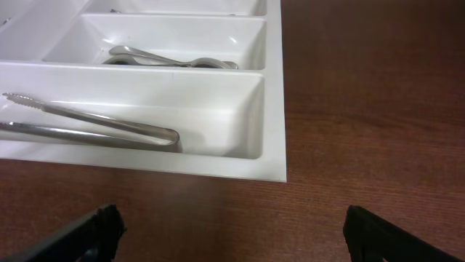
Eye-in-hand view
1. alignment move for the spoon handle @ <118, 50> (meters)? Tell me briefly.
Adjust 0.15 m to the left and 0.04 m up.
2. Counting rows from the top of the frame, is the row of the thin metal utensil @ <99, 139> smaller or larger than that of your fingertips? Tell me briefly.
The row number is smaller for the thin metal utensil @ <99, 139>.
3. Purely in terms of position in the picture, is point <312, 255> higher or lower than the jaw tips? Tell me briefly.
Point <312, 255> is lower in the picture.
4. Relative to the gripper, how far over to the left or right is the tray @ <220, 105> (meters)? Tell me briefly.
Probably 0.01 m to the left.
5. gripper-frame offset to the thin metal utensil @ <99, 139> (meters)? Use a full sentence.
Shift 0.14 m to the left, 0.04 m down and 0.15 m forward.
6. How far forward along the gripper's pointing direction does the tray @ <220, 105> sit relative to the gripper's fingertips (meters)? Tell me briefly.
Something like 0.17 m.
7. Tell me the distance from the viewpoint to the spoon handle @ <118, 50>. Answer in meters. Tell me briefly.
The camera is 0.32 m from the spoon handle @ <118, 50>.
